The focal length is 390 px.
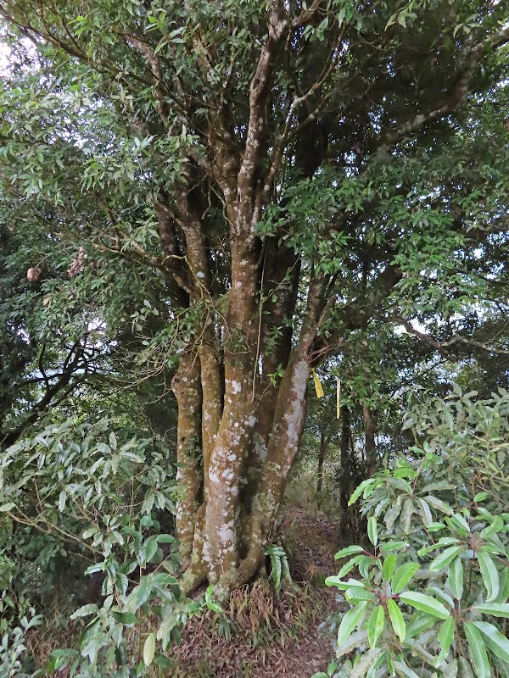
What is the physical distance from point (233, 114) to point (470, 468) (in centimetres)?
301

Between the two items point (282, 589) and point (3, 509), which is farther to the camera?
point (282, 589)

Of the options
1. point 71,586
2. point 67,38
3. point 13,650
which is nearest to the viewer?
point 13,650

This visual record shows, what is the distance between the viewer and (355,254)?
11.2 feet

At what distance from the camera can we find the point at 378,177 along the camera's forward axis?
2.63m

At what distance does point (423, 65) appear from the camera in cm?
308

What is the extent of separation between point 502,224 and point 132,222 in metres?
2.83

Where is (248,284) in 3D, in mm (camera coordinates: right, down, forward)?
(-43, -431, 3070)

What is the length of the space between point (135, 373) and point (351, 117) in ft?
9.68

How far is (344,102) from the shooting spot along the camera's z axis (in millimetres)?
3180

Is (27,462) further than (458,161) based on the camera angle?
No

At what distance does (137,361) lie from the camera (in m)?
3.15

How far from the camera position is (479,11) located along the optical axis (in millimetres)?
2785

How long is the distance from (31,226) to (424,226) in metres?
3.21

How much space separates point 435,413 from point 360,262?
5.68 ft

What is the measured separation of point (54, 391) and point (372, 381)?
3.56 metres

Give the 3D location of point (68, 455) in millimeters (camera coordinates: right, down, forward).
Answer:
(-905, 567, 1895)

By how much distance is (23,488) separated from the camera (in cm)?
229

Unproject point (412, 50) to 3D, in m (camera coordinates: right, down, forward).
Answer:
(1.17, -2.14, 2.89)

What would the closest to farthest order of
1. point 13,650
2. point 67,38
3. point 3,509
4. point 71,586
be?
1. point 3,509
2. point 13,650
3. point 67,38
4. point 71,586

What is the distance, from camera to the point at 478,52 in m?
2.85

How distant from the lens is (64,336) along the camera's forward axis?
3619 mm

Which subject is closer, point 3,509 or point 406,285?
point 3,509
